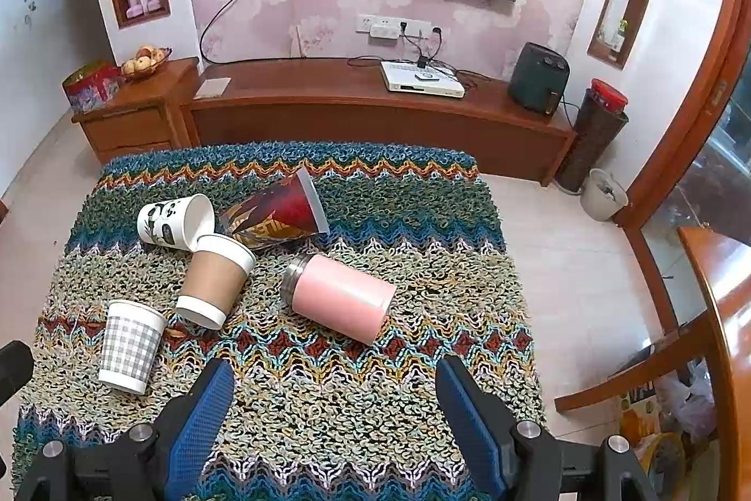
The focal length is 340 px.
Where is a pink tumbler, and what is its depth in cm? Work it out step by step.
Location: (323, 290)
Opposite edges: (284, 273), (385, 316)
Apparent span = sqrt((385 - 284)**2 + (316 - 273)**2) = 110 px
Actual span ~ 10.6 cm
Distance from the camera = focal length * actual span / apparent span = 340 * 10.6 / 110 = 32.8 cm
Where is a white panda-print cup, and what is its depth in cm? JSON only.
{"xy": [177, 223], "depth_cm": 35.8}
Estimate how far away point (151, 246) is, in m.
0.42
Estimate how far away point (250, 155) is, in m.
0.51
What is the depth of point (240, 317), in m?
0.36
